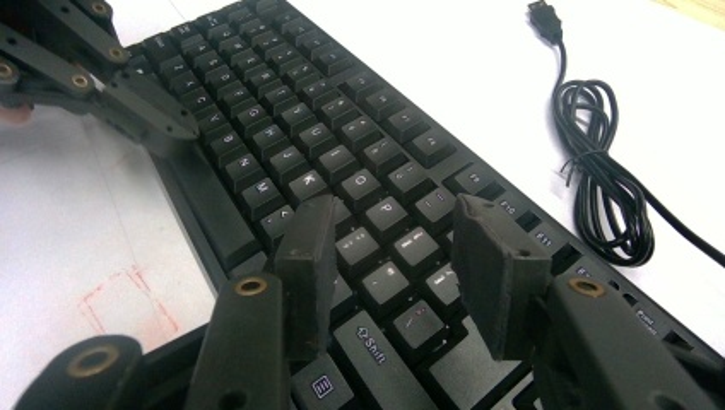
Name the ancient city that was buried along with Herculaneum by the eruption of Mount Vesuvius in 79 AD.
Pompeii was buried along with Herculaneum by that eruption.

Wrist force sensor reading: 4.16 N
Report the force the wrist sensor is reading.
4.16 N

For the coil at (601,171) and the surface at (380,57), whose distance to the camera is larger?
The surface at (380,57).

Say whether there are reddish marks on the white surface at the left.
Yes, there are faint reddish marks on the white surface at the left.

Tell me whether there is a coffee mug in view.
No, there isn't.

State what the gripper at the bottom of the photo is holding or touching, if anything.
The gripper doesn't appear to be holding anything; its jaws are open over the keys of a black keyboard.

